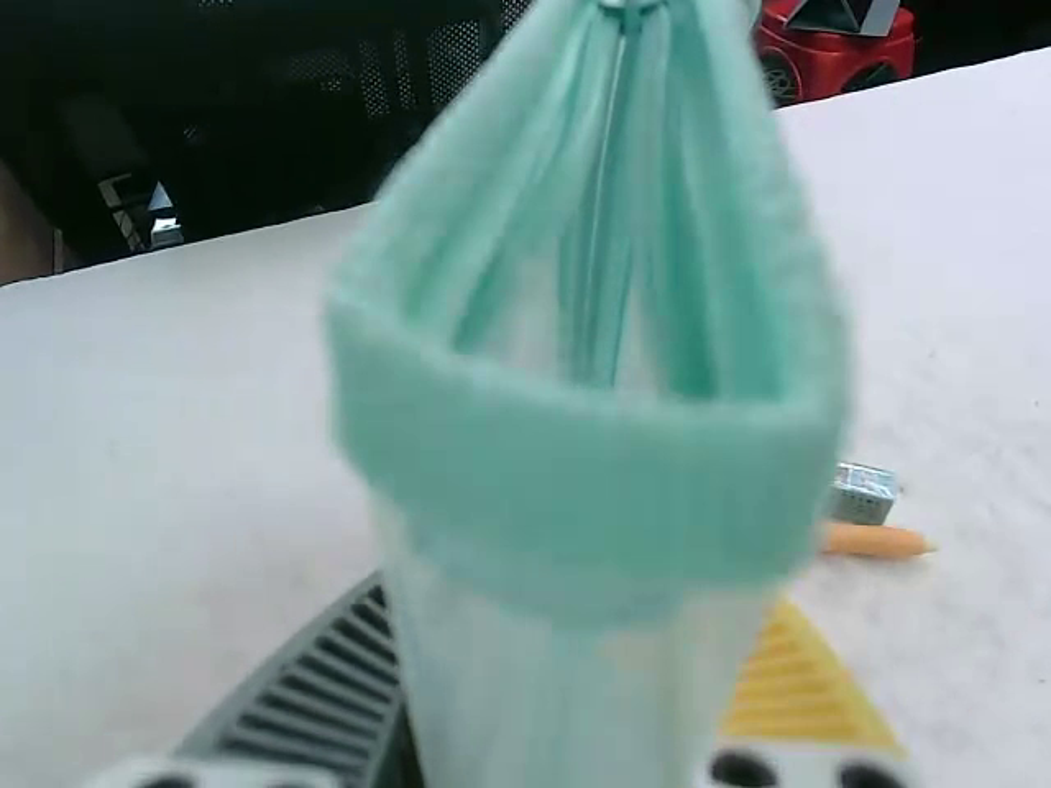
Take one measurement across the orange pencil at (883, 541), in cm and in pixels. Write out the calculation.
Real span ~ 4.2 cm
Edges: (826, 536), (935, 546)
Span in pixels = sqrt((935 - 826)**2 + (546 - 536)**2) = 109 px
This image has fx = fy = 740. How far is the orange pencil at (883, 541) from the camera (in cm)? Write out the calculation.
Depth = focal length * real span / span in pixels = 740 * 4.2 / 109 = 28.5 cm
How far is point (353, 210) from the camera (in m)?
0.482
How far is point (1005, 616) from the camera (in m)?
0.256
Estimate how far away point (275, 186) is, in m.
0.607
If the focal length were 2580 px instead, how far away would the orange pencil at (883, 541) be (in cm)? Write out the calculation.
Depth = focal length * real span / span in pixels = 2580 * 4.2 / 109 = 99.4 cm
